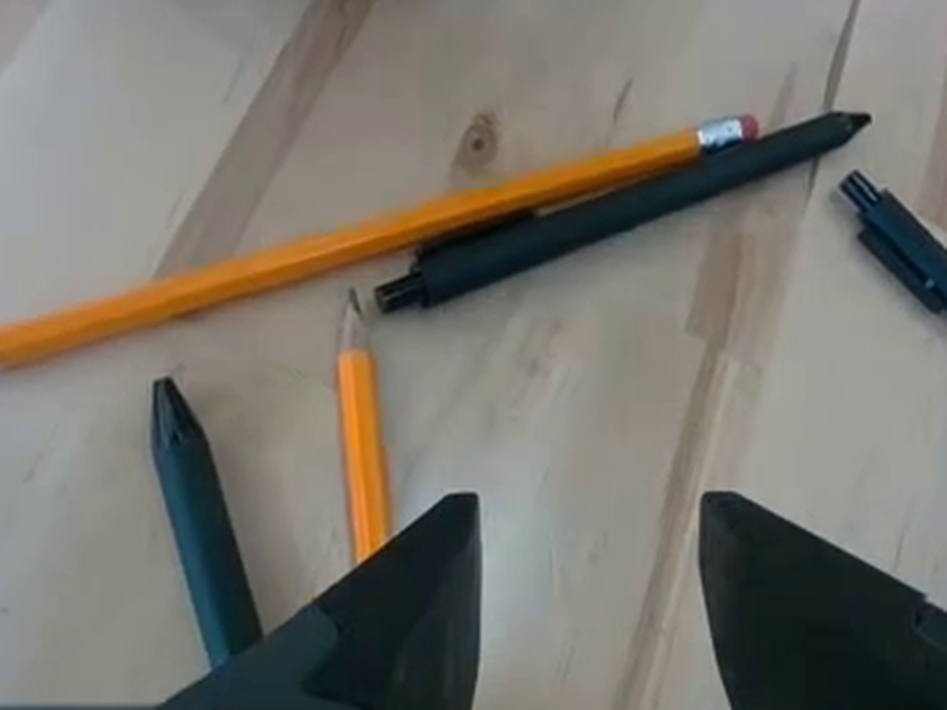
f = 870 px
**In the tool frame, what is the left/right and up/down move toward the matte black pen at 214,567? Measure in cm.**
left 6.2, down 2.6

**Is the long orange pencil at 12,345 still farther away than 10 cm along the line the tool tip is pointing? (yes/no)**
No.

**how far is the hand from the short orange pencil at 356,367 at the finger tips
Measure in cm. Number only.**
7.6

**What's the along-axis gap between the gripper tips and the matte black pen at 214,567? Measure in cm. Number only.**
3.3

